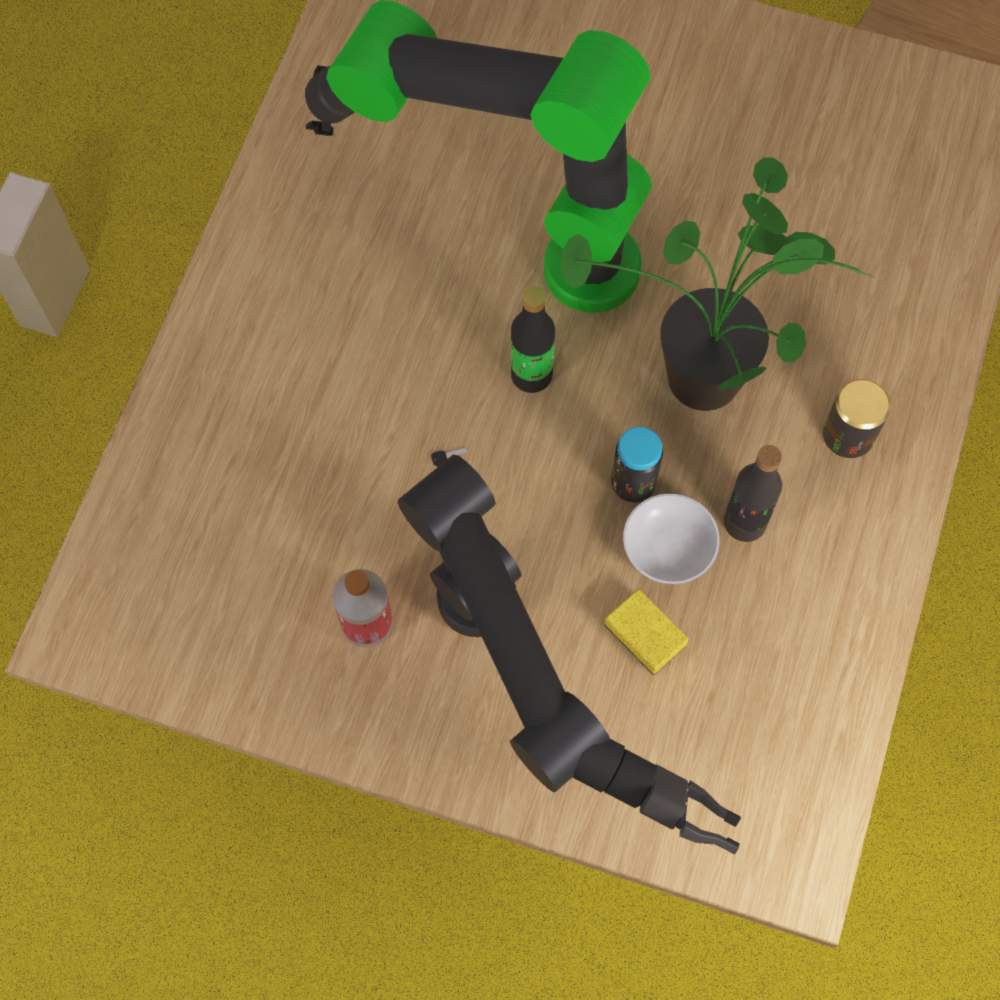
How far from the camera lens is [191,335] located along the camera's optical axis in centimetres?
242.7

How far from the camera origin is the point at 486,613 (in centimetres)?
198.8

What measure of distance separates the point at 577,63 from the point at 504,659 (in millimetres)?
726

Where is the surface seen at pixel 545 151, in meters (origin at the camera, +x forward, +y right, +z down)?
(2.539, 0.069, -0.527)

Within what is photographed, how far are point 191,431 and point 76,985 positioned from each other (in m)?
1.096

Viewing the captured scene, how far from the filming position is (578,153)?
209.2cm

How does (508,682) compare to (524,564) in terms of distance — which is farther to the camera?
(524,564)

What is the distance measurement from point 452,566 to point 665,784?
0.360 meters

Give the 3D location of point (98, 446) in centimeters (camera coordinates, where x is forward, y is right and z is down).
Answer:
(324.8, -77.6, -10.3)

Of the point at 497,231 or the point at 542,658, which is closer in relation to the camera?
the point at 542,658

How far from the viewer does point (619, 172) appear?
218.0 cm

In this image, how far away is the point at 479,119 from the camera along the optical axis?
8.402 ft

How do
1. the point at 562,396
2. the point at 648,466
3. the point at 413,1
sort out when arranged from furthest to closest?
the point at 413,1 > the point at 562,396 > the point at 648,466

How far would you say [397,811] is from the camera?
2985 millimetres

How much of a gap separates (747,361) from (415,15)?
636mm

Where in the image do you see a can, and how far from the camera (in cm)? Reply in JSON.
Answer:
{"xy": [856, 418], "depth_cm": 225.4}

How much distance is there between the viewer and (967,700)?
3.055 metres

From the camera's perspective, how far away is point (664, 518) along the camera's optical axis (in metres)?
2.313
